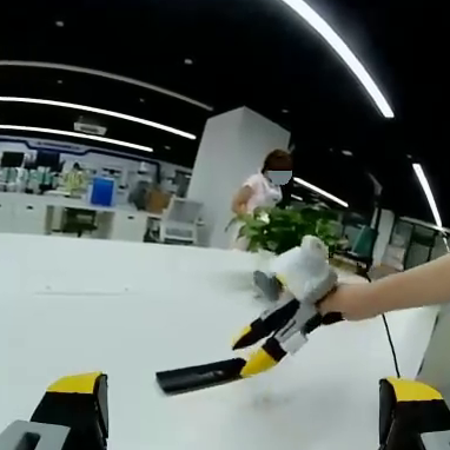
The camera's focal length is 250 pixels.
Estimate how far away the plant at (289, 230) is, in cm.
85.5
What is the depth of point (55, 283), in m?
0.47
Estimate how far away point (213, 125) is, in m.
3.25
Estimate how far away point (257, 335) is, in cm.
36.3
